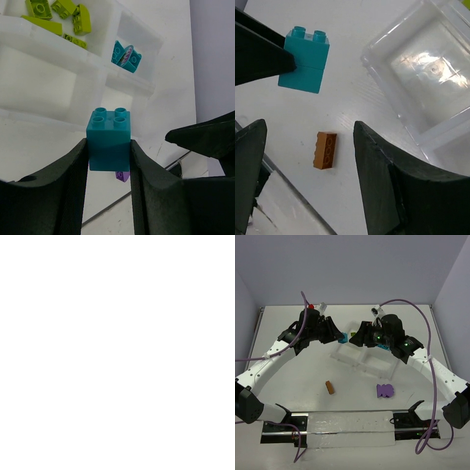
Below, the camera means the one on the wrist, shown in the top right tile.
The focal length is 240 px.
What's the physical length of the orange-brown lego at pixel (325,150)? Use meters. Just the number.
0.063
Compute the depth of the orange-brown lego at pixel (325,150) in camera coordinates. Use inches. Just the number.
16.5
